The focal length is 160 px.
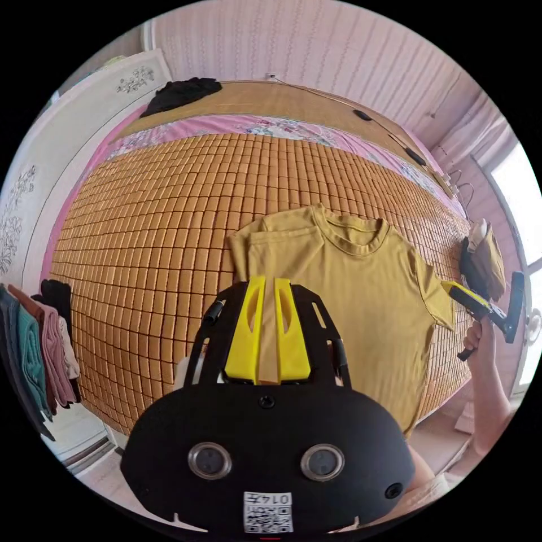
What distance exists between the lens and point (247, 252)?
268 mm

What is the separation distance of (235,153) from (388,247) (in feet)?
1.454

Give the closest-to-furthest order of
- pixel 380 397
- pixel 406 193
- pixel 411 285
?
pixel 380 397 → pixel 411 285 → pixel 406 193

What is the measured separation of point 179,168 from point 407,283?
2.041 feet

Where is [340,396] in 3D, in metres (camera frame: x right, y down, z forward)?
(0.025, 0.044, 0.046)

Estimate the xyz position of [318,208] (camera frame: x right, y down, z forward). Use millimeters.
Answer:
(93, -141, 303)

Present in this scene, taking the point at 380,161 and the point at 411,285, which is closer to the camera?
the point at 411,285

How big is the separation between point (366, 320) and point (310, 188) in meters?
0.304

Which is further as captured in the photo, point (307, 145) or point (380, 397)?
point (307, 145)

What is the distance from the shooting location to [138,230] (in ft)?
0.839

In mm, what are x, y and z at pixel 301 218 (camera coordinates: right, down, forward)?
(56, -114, 297)

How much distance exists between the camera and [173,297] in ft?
0.770

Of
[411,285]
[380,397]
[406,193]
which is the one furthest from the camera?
[406,193]

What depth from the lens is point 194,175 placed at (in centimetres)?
30.0

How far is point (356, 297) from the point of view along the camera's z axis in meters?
0.275

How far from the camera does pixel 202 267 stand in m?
0.253

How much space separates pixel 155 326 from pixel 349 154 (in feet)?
2.210

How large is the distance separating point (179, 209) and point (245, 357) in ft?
1.070

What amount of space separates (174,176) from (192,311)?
1.056ft

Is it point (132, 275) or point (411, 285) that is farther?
point (411, 285)

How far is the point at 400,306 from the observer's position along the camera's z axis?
280 millimetres

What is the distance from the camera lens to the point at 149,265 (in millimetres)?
242

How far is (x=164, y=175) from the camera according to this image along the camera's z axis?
29.6 centimetres
